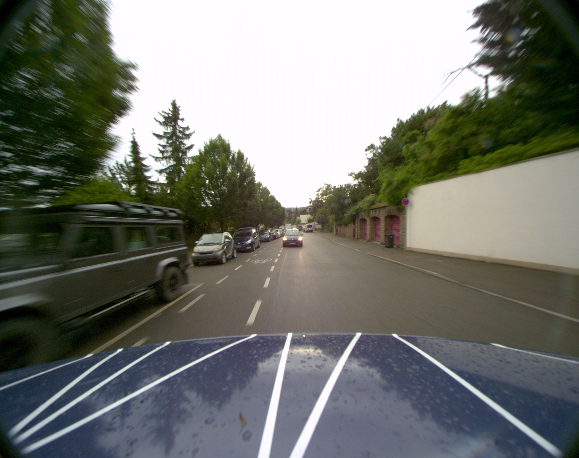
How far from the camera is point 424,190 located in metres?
10.3

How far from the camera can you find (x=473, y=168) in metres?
8.17

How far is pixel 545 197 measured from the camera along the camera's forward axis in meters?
5.48

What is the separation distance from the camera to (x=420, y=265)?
27.2ft

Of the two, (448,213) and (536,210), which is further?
(448,213)

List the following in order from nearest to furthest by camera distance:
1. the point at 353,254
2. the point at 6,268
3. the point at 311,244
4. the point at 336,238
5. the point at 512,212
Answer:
the point at 6,268, the point at 512,212, the point at 353,254, the point at 311,244, the point at 336,238

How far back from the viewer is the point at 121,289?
11.3 feet

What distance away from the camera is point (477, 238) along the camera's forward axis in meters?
7.52

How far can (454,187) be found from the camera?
8457 mm

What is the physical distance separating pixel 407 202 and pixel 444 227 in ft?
8.98

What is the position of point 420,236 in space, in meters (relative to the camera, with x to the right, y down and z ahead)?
(6.89, 0.25, 10.80)

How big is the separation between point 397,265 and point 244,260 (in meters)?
7.65

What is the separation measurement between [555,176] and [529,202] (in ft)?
2.67

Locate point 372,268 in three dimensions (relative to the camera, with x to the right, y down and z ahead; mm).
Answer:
(3310, 1514, 8249)

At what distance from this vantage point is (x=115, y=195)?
12.8 meters

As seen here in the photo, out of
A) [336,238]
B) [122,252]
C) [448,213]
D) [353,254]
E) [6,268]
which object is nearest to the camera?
[6,268]

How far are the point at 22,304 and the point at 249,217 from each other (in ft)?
74.5

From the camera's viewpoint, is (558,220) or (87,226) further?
(558,220)

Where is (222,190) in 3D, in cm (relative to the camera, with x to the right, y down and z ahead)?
(-512, -308, 1529)

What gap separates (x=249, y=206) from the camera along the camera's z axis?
76.1 feet

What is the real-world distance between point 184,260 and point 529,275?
9.81 meters

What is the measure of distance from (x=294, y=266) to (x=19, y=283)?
7191 mm
